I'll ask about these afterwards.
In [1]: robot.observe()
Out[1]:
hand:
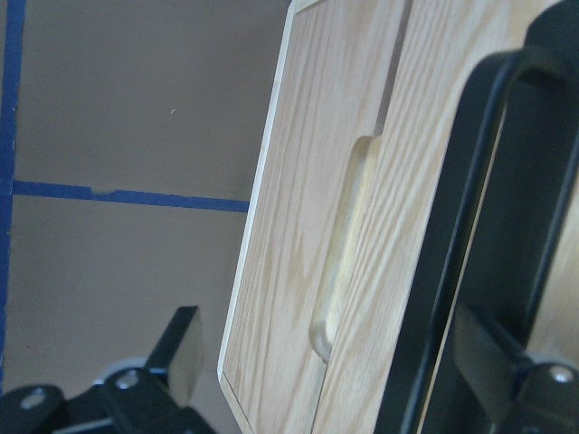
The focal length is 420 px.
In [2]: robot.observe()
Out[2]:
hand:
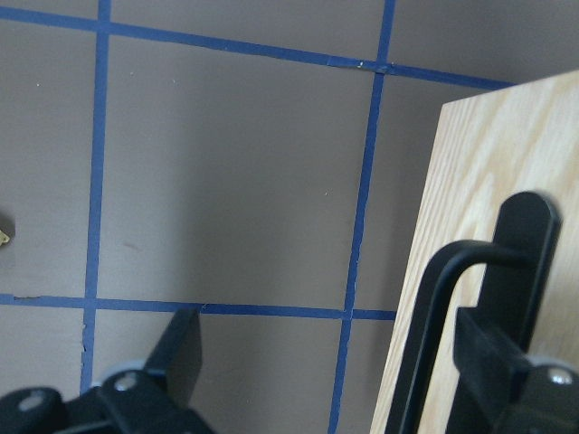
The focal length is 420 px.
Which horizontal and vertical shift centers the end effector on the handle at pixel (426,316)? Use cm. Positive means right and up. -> 3.6, 0.3
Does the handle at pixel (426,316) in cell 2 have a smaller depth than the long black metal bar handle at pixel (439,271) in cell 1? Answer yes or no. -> No.
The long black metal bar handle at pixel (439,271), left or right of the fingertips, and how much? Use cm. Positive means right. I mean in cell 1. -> 3.2
